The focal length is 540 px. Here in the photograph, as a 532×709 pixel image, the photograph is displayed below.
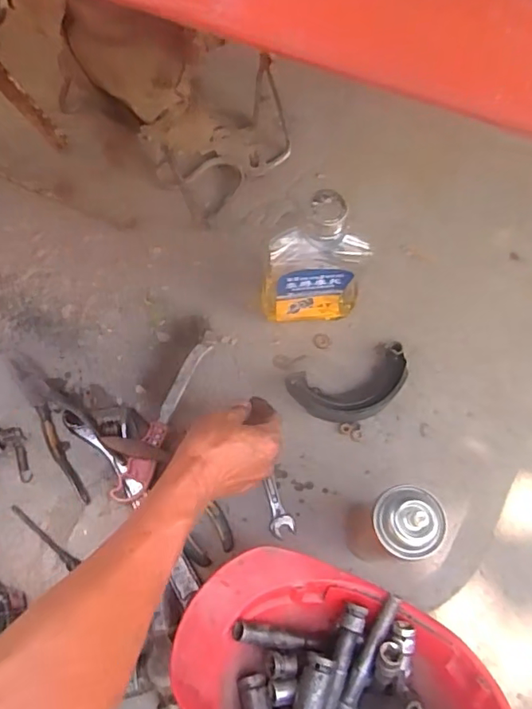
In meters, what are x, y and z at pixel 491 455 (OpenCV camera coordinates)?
(0.260, 0.116, 0.623)

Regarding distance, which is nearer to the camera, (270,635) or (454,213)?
(270,635)

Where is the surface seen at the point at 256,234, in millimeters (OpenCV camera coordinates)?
(-13, -158, 727)

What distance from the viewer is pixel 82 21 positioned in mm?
540

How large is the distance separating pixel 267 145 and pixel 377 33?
742 mm

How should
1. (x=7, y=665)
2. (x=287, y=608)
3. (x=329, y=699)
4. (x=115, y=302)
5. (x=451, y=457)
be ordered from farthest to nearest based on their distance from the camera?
(x=115, y=302)
(x=451, y=457)
(x=287, y=608)
(x=329, y=699)
(x=7, y=665)

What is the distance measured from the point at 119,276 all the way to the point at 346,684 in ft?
1.730

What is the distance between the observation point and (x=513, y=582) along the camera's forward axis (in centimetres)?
57.3

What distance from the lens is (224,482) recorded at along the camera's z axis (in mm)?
483

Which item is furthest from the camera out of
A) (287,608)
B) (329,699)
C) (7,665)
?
(287,608)

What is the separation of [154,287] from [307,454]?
0.938 feet

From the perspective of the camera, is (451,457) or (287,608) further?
(451,457)

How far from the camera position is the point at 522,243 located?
0.731 metres

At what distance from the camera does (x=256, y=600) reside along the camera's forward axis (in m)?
0.496

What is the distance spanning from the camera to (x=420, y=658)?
0.508m

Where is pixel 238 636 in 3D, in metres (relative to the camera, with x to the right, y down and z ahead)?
(-0.024, 0.251, 0.470)

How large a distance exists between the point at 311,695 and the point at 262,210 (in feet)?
1.845

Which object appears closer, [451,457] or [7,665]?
[7,665]

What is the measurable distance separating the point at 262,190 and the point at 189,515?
0.472 meters

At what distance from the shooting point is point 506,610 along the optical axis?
1.842 ft

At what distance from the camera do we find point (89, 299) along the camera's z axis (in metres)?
0.687

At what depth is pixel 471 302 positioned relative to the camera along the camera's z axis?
70.0 centimetres

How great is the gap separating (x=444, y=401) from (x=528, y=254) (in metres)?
0.245
